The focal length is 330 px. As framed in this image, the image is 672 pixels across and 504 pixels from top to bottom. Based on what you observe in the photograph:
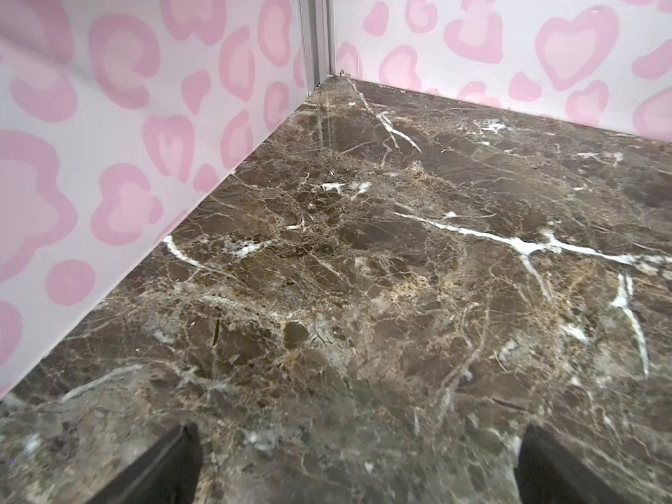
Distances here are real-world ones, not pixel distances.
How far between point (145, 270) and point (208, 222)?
0.056 meters

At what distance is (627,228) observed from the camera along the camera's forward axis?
0.248m

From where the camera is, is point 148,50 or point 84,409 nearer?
point 84,409

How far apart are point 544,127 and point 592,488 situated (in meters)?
0.370

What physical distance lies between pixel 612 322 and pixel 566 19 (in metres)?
0.299

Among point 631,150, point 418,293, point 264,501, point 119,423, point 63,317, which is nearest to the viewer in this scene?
point 264,501

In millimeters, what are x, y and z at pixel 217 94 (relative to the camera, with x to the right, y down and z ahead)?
(-116, -147, 337)

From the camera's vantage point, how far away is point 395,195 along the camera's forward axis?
0.939 feet

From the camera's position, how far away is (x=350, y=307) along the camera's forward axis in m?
0.218

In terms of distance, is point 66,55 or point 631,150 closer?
point 66,55

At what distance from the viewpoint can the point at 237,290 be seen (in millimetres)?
231

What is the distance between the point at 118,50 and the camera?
251mm

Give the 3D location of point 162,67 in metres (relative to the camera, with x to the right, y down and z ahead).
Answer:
(-0.141, -0.142, 0.283)

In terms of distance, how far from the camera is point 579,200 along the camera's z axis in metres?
0.271

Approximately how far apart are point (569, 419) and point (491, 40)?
369 mm

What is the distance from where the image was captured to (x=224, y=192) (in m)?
0.299

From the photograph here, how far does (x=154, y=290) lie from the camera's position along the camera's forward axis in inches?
9.26

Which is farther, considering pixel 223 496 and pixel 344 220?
pixel 344 220

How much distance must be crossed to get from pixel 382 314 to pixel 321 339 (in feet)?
0.137

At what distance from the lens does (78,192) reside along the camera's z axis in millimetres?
254

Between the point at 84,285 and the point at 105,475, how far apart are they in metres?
0.157

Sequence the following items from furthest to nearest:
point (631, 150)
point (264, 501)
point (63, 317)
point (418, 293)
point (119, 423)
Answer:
point (631, 150)
point (63, 317)
point (418, 293)
point (119, 423)
point (264, 501)

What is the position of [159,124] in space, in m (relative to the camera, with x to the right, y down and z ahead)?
(-0.149, -0.103, 0.295)
